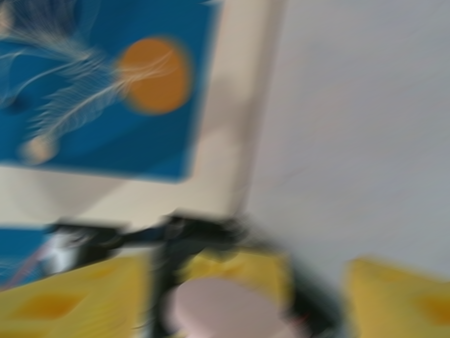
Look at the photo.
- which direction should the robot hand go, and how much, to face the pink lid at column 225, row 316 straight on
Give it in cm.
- Left 0.8 cm, then down 4.9 cm
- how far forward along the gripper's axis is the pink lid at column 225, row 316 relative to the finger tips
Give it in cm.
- 2.2 cm
